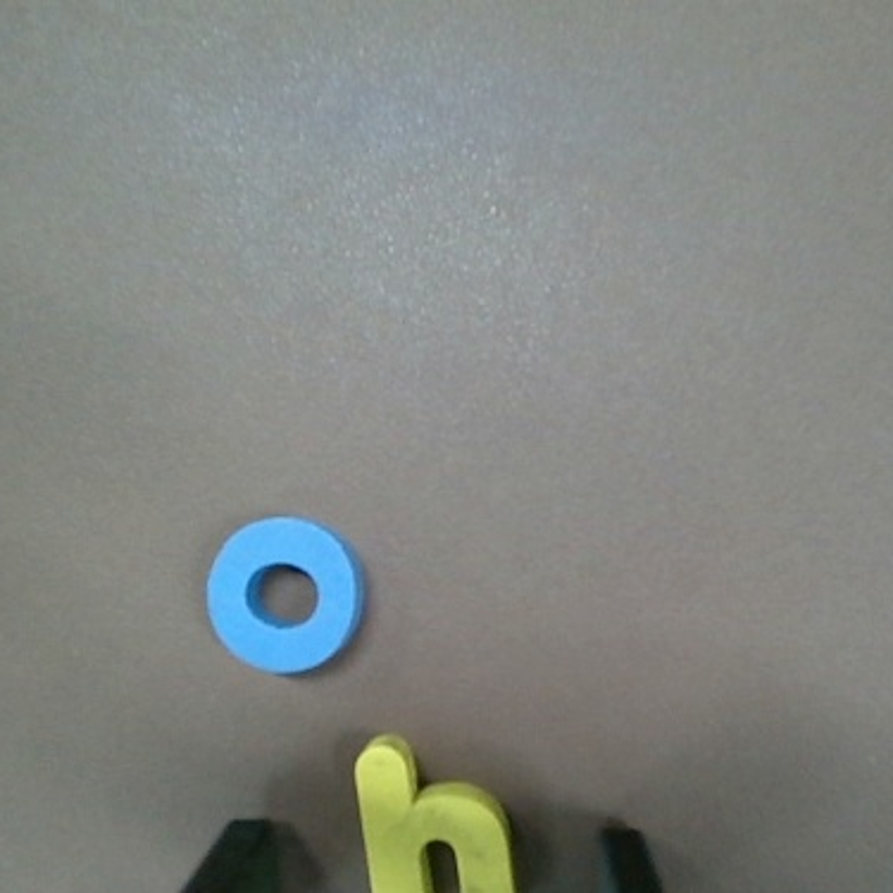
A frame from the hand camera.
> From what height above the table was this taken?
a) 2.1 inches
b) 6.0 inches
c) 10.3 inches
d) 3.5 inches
b)
